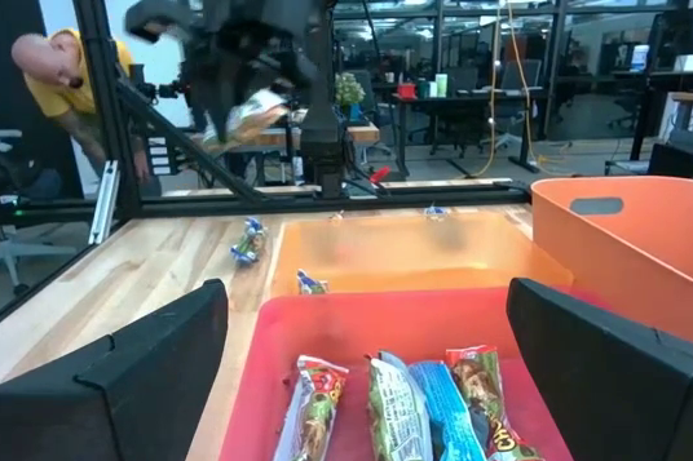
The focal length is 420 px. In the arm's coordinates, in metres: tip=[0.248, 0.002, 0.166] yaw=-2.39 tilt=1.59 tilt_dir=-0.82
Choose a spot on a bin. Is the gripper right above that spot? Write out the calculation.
Bin: at (683, 289)
Going straight down, the gripper lands: below the image
Offset right in the image ≈ 0.181 m
Offset up in the image ≈ 0.117 m
Image right, in the arm's axes = (cos(yaw), sin(yaw)) = (cos(-2.39), sin(-2.39)) = (-0.731, -0.683)
Image up, in the arm's axes = (-sin(yaw), cos(yaw)) = (0.683, -0.731)
Move = offset right * image right + offset up * image up = 0.181 * (-0.731, -0.683) + 0.117 * (0.683, -0.731) = (-0.052, -0.209) m
New position = tip + move = (0.248, 0.002) + (-0.052, -0.209) = (0.196, -0.207) m
Length of the move = sqrt((-0.052)^2 + (-0.209)^2) = 0.215 m
Lined up (within 0.02 m)? 0.215 >= 0.02, so no
